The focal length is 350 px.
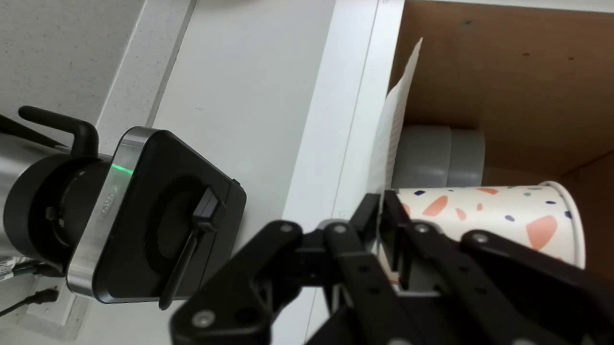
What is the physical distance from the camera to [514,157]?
47.3 centimetres

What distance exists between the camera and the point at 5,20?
0.491 meters

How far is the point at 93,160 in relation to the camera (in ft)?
1.349

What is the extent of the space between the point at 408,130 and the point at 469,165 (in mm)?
78

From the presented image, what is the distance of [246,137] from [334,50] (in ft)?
1.329

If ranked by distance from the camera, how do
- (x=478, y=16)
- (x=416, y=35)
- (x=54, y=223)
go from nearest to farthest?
(x=478, y=16), (x=416, y=35), (x=54, y=223)

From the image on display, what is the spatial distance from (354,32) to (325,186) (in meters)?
0.114

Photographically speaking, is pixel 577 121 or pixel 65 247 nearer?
pixel 577 121

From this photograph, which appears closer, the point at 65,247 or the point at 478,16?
the point at 478,16

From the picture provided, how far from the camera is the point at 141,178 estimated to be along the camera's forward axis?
0.330m

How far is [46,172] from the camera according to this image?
375 millimetres

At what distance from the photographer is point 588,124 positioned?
0.353m

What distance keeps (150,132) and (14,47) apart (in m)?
0.349

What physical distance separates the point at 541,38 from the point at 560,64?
0.039 meters

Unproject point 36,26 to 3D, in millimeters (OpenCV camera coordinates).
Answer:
(-412, -222, 530)

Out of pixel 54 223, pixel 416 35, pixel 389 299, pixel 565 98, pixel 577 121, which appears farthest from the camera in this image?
pixel 54 223

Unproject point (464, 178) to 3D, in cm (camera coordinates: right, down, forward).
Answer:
(15.3, 0.5, 35.0)

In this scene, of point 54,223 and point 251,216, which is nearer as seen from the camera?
point 54,223

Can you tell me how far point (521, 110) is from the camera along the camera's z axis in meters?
0.357

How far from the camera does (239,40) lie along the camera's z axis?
68.8 centimetres

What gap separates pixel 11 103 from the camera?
51.7 cm

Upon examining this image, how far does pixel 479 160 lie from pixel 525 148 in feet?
0.424

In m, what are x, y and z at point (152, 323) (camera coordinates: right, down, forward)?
(-0.251, 0.240, 0.562)
